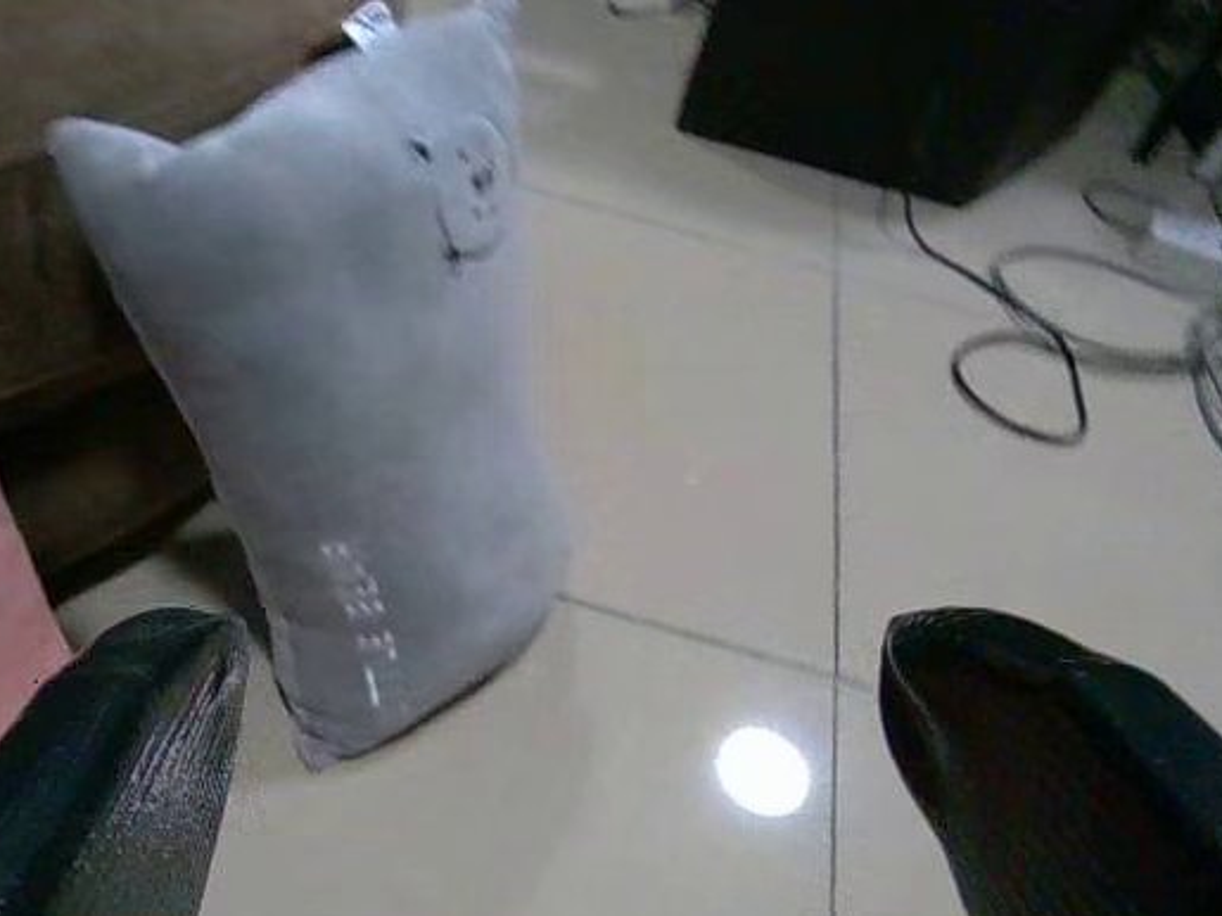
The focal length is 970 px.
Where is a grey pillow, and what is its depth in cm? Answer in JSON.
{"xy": [316, 259], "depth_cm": 45.4}
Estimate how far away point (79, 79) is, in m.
0.426
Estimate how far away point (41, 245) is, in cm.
44.7
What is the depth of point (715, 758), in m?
0.682
